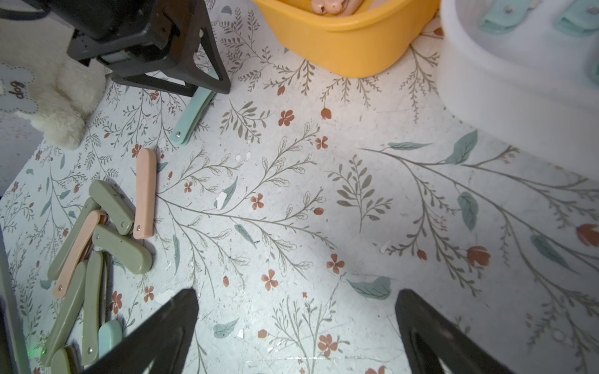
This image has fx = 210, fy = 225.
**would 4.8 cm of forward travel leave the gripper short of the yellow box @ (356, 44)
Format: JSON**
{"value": true}

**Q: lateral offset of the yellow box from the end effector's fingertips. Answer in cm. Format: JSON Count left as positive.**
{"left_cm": -4.0}

